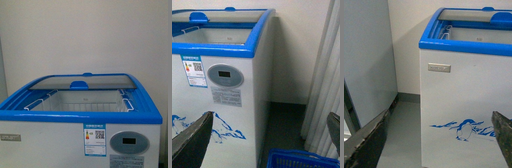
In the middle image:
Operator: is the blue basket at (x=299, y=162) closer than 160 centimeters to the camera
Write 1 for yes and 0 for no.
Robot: 1
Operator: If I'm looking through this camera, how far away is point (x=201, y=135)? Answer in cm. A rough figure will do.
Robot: Roughly 8 centimeters.
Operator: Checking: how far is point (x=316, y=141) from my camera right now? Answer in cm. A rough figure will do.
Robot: Roughly 83 centimeters.
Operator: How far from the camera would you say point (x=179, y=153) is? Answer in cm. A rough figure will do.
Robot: Roughly 6 centimeters.
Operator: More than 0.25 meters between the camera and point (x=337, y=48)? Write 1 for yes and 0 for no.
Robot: 1
